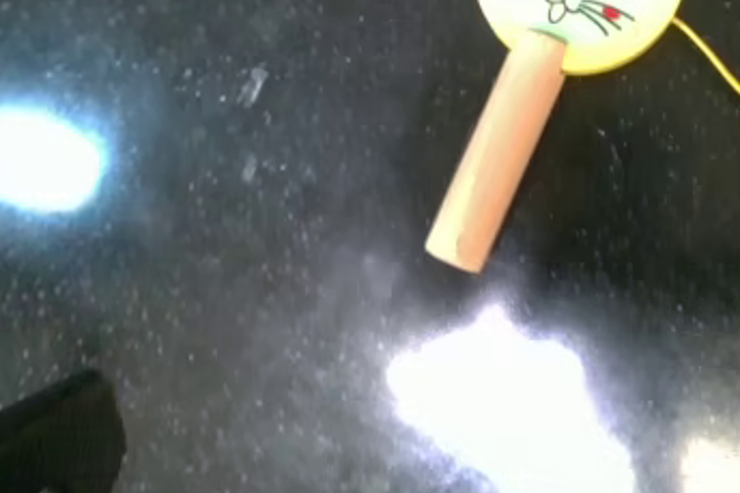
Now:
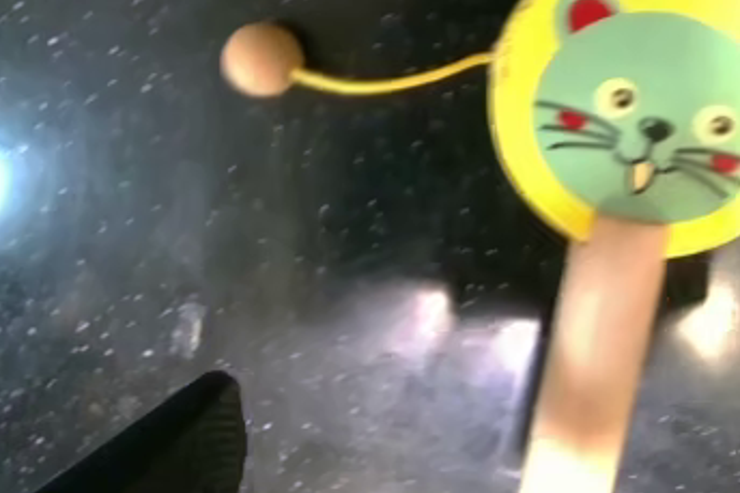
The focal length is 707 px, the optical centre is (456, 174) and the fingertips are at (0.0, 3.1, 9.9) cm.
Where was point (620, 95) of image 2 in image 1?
out of view
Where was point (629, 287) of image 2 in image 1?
[535, 77]
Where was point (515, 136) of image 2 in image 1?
out of view
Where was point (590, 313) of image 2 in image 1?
[507, 90]
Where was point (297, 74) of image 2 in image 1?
out of view
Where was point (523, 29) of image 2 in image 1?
out of view
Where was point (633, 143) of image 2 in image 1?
out of view
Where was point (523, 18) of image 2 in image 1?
out of view
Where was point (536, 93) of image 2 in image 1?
out of view
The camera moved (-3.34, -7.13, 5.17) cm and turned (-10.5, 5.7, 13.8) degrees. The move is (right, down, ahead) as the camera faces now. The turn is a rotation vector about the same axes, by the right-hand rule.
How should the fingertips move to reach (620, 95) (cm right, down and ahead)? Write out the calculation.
Match in image 1: out of view, so can't triangulate
Depth ~ 10.1 cm
Right of the camera = (x - centre x) * depth / focal length = (620 - 456) * 10.1 / 707 = 2.3 cm
Down from the camera = (y - centre y) * depth / focal length = (95 - 174) * 10.1 / 707 = -1.1 cm
From the fingertips = (right, down, depth) - fingertips = (2.3, -1.1, 10.1) - (0.0, 3.1, 9.9) = (2.3, -4.2, 0.2) cm
If I closed now, would that point be between the fingertips? no
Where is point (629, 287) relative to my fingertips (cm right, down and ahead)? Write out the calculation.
Match in image 1: (535, 77)
Lens distortion: small
With the camera's turn undone = (535, 77) rotated by (10.5, -5.7, -13.8) degrees = (424, -66)
Parallax in y = -66 - 287 = -353 px
Pixels from centre = -66 - 174 = -240 px
Depth = (focal length * move down - pixels from centre * move ahead) / parallax = (707 * (-7.13) - (-240) * 5.17) / (-353) = (-5040.91 - (-1240.8)) / (-353) = -3800.11 / (-353) = 10.8 cm
Right of the camera = (x - centre x) * depth / focal length = (629 - 456) * 10.8 / 707 = 2.6 cm
Down from the camera = (y - centre y) * depth / focal length = (287 - 174) * 10.8 / 707 = 1.7 cm
From the fingertips = (right, down, depth) - fingertips = (2.6, 1.7, 10.8) - (0.0, 3.1, 9.9) = (2.6, -1.4, 0.9) cm
If I closed now, would that point be between the fingertips? maybe
